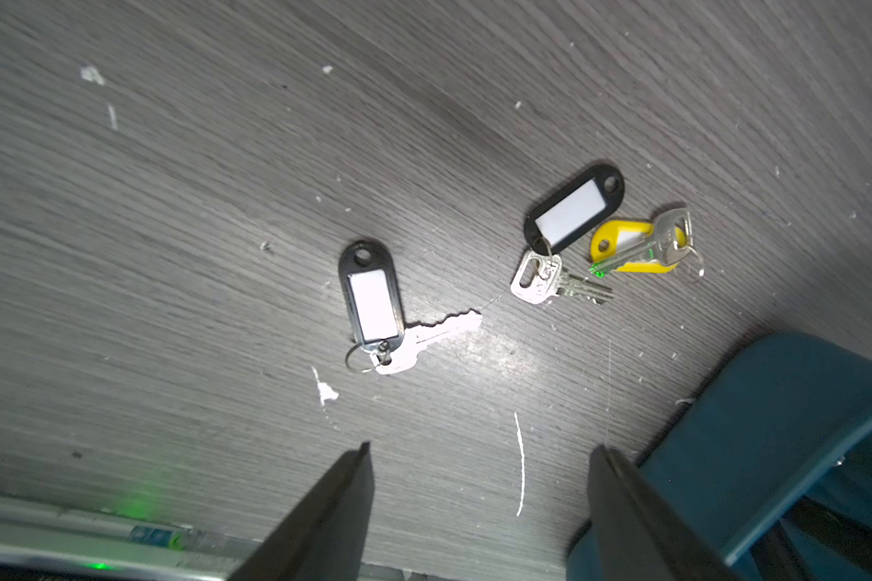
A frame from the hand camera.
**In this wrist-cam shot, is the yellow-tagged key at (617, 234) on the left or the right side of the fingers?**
right

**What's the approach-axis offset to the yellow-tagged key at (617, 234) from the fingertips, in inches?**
roughly 3.6 in

